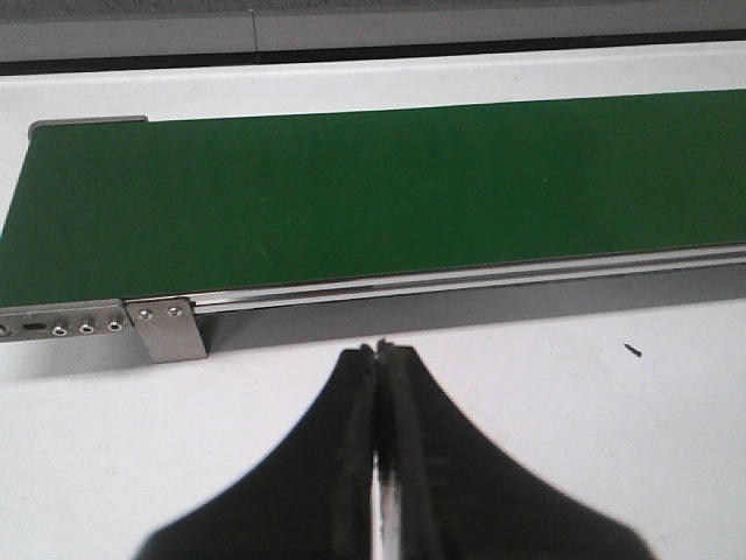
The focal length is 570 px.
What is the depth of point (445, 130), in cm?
42.0
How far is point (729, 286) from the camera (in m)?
0.439
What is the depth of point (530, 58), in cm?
60.7
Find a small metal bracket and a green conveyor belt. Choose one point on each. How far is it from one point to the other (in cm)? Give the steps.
Small metal bracket: at (164, 321), depth ≈ 33.3 cm
Green conveyor belt: at (184, 207), depth ≈ 36.2 cm
Gap in the image plane ≈ 6.9 cm
Depth gap = 36.2 − 33.3 = 2.9 cm
Distance = √(gap in the image plane² + depth gap²) = √(6.9² + 2.9²) = 7.5 cm
